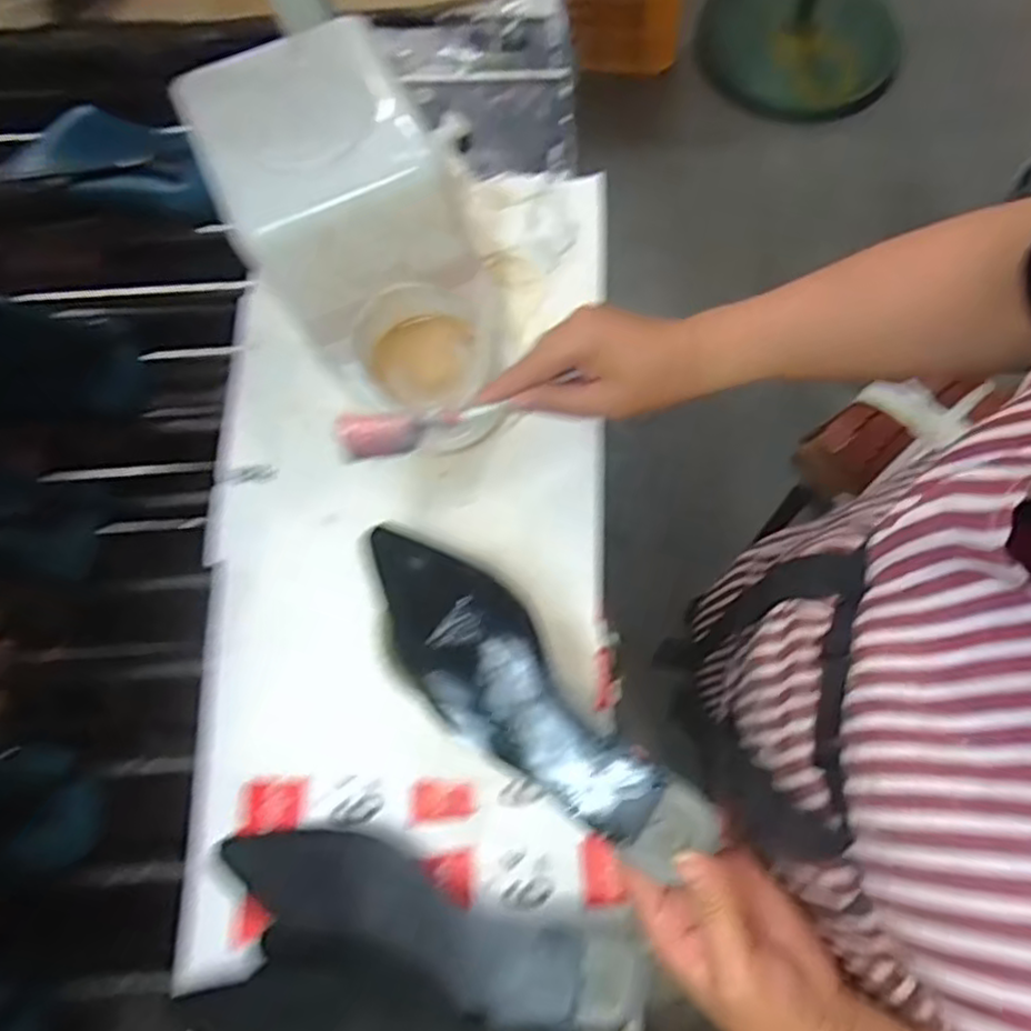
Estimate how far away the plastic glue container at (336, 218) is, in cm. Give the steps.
Opposite edges: (270, 44), (436, 418)
Physical size ≈ 28.0 cm
Apparent size = √((436 - 270)² + (418 - 44)²) = 409 px
Focal length ≈ 730 px
Depth = focal length · physical size / apparent size = 730 · 28.0 / 409 = 50.0 cm
